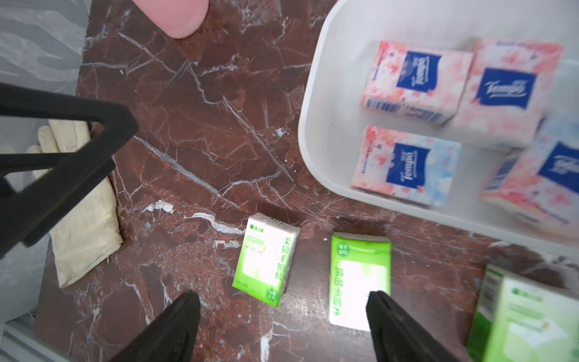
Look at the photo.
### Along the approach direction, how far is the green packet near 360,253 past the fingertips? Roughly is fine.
Still 7 cm.

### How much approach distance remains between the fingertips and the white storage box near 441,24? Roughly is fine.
Still 15 cm.

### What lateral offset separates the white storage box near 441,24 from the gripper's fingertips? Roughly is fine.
My estimate is 14 cm right.

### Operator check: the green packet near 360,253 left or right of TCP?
Going by the photo, right.

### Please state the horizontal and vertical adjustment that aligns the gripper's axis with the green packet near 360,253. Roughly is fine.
Shift 7 cm right and 5 cm down.

